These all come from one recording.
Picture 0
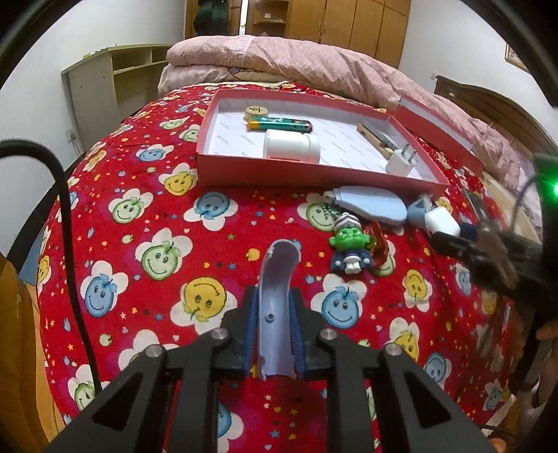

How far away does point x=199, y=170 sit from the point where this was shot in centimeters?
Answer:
15.4 cm
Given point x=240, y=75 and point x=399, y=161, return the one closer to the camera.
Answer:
Point x=399, y=161
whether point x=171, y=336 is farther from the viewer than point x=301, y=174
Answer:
No
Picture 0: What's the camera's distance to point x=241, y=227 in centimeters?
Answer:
15.1 cm
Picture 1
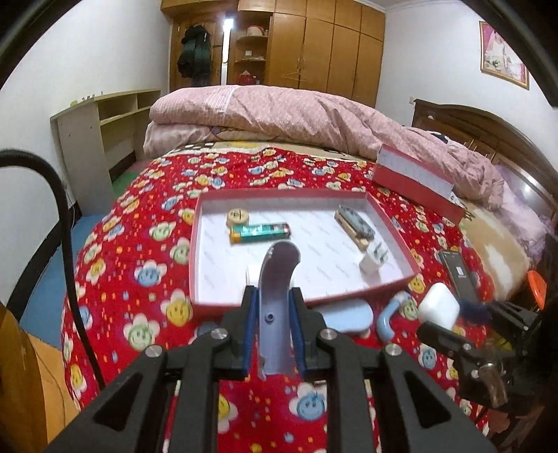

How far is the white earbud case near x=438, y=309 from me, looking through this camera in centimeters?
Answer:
12.5 cm
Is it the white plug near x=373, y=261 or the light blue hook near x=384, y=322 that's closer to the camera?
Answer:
The light blue hook
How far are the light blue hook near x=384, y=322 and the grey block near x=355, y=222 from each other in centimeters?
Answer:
15.4 cm
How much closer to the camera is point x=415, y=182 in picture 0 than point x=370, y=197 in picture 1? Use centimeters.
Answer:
16.0 cm
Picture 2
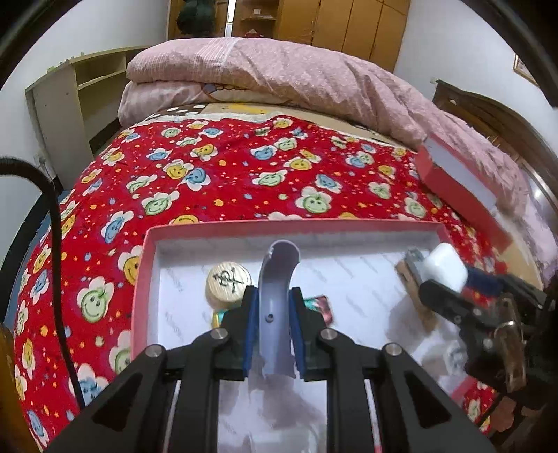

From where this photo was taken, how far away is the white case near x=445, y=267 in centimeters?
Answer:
11.9 cm
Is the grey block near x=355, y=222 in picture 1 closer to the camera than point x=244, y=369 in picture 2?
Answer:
No
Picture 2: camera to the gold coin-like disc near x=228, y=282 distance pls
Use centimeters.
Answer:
13.5 cm
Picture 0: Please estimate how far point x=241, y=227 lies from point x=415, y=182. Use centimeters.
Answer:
17.5 cm
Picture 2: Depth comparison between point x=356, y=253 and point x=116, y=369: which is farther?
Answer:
Point x=356, y=253
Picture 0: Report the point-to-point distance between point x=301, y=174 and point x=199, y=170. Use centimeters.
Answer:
8.0 cm
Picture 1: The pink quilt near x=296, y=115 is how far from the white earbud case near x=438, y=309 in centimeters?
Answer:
76.1 cm
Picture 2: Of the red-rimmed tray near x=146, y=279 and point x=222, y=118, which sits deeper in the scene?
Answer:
Point x=222, y=118
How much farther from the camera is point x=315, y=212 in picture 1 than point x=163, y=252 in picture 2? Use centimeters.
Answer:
19.2 cm
